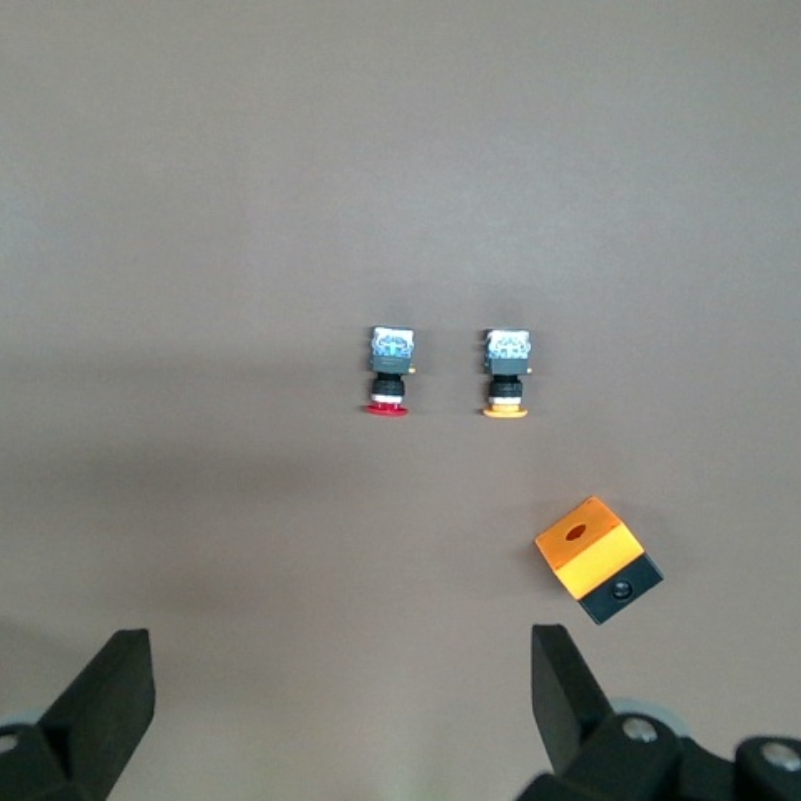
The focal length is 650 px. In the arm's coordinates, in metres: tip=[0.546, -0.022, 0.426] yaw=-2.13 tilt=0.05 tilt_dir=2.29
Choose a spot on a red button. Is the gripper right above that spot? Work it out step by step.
Red button: at (387, 371)
Where the gripper would land: (374, 396)
Offset right in the picture ≈ 0.012 m
Offset up in the picture ≈ 0.022 m
Picture right, in the arm's axes = (cos(yaw), sin(yaw)) = (cos(-2.13), sin(-2.13)) = (-0.531, -0.848)
Picture up, in the arm's axes = (-sin(yaw), cos(yaw)) = (0.848, -0.531)
Move = offset right × picture right + offset up × picture up = 0.012 × (-0.531, -0.848) + 0.022 × (0.848, -0.531) = (0.012, -0.022) m
New position = tip + move = (0.546, -0.022) + (0.012, -0.022) = (0.558, -0.044) m
Distance to move = √(0.012² + (-0.022)²) = 0.025 m
Lined up (within 0.02 m)? 0.025 ≥ 0.02, so no
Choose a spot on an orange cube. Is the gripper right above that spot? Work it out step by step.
Orange cube: at (598, 561)
Where the gripper would land: (374, 396)
Offset right in the picture ≈ 0.187 m
Offset up in the picture ≈ -0.134 m
Picture right, in the arm's axes = (cos(yaw), sin(yaw)) = (cos(-2.13), sin(-2.13)) = (-0.531, -0.848)
Picture up, in the arm's axes = (-sin(yaw), cos(yaw)) = (0.848, -0.531)
Move = offset right × picture right + offset up × picture up = 0.187 × (-0.531, -0.848) + (-0.134) × (0.848, -0.531) = (-0.213, -0.087) m
New position = tip + move = (0.546, -0.022) + (-0.213, -0.087) = (0.333, -0.109) m
Distance to move = √((-0.213)² + (-0.087)²) = 0.230 m
Lined up (within 0.02 m)? 0.230 ≥ 0.02, so no
